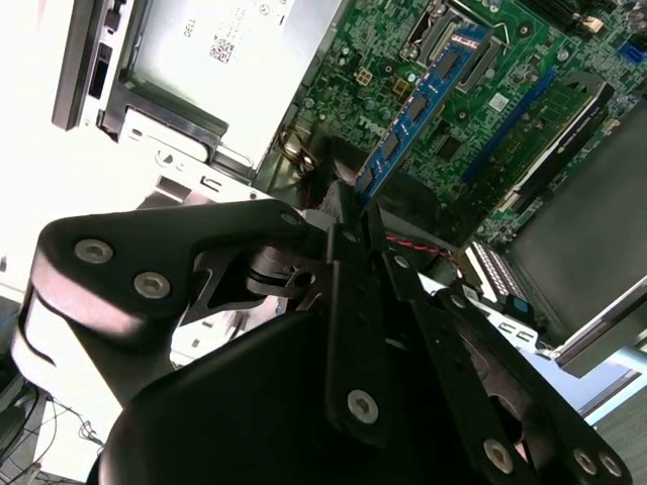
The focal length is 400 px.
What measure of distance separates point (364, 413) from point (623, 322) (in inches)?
10.54

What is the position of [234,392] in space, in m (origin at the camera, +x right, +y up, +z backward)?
(-0.015, -0.025, -0.066)

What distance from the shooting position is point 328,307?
0.285 ft

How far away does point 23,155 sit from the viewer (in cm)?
39.0

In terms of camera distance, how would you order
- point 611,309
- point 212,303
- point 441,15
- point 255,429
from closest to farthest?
point 255,429 → point 212,303 → point 611,309 → point 441,15

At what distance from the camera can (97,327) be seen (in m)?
0.070

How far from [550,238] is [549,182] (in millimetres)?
52

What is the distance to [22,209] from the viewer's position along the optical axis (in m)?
0.422

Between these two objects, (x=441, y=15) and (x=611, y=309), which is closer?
(x=611, y=309)

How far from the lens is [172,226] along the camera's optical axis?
8.9 cm

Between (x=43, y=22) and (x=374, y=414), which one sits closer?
(x=374, y=414)

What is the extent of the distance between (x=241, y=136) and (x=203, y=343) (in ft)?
1.210

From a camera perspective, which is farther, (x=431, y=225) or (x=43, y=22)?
(x=431, y=225)

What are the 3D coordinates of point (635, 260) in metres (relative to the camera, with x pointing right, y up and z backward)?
(0.220, -0.015, -0.278)

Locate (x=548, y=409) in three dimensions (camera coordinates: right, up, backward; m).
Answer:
(0.052, -0.039, -0.091)

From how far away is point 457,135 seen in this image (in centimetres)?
34.8

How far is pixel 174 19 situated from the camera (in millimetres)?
185

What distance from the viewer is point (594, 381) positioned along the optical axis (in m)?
0.496

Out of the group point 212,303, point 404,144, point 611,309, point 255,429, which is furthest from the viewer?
point 611,309

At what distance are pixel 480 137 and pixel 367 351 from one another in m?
0.320

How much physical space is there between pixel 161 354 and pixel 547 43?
35.5 centimetres

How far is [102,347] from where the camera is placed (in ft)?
0.232

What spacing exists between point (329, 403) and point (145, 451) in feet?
0.088
